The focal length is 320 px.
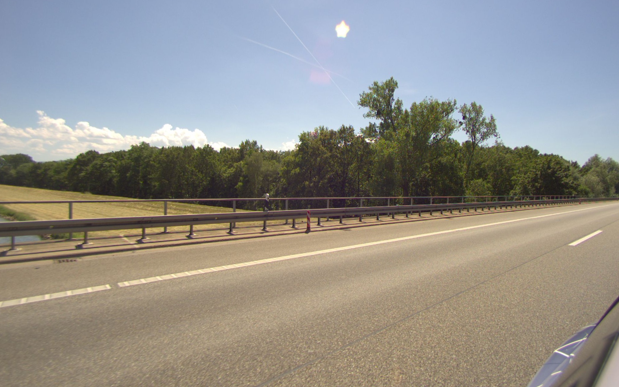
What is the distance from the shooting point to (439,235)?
438 inches

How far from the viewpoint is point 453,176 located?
68491mm

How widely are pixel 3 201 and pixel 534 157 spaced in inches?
3798

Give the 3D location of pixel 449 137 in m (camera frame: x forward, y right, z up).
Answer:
(69.00, 29.59, 11.43)

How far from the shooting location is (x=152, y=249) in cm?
796

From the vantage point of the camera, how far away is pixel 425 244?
360 inches

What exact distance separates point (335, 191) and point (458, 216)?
5950 cm

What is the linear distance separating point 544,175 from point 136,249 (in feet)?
259

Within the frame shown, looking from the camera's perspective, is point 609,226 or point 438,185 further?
point 438,185

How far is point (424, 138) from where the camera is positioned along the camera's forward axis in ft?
215

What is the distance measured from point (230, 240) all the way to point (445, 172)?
220 ft

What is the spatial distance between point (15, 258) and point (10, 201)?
1995mm

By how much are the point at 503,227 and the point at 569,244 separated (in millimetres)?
4568

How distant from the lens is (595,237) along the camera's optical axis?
10.6 m

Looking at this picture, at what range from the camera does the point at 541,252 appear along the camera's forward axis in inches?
316

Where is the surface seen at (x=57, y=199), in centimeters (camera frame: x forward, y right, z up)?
(819, -644, -15)

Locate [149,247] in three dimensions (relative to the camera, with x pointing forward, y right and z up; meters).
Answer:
(8.04, -4.00, -1.30)

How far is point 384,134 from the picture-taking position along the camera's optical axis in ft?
261

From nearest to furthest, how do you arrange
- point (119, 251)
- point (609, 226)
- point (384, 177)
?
point (119, 251)
point (609, 226)
point (384, 177)

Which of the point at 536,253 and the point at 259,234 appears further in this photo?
the point at 259,234

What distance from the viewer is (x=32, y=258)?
259 inches

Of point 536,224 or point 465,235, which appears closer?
point 465,235

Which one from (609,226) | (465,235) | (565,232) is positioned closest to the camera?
(465,235)
